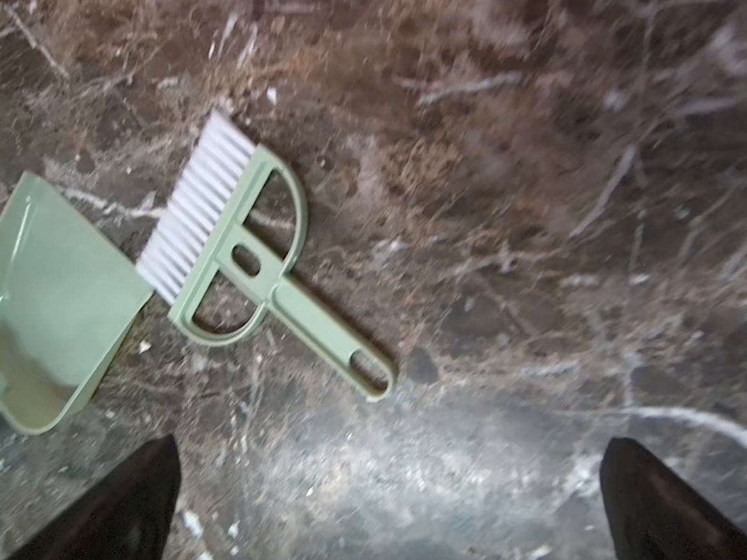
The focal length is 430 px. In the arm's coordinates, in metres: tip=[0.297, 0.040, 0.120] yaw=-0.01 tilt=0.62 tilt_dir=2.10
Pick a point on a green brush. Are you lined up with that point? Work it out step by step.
Green brush: at (237, 247)
Where the gripper would land if it went straight down: (463, 349)
Offset right in the image ≈ -0.126 m
Offset up in the image ≈ 0.044 m
Image right, in the arm's axes = (cos(yaw), sin(yaw)) = (cos(-0.01), sin(-0.01)) = (1.000, -0.010)
Image up, in the arm's axes = (-sin(yaw), cos(yaw)) = (0.010, 1.000)
Move = offset right × image right + offset up × image up = -0.126 × (1.000, -0.010) + 0.044 × (0.010, 1.000) = (-0.126, 0.045) m
Goal = tip + move = (0.297, 0.040) + (-0.126, 0.045) = (0.171, 0.085) m
Length of the move = √((-0.126)² + 0.045²) = 0.134 m
Lined up (within 0.02 m)? 0.134 ≥ 0.02, so no
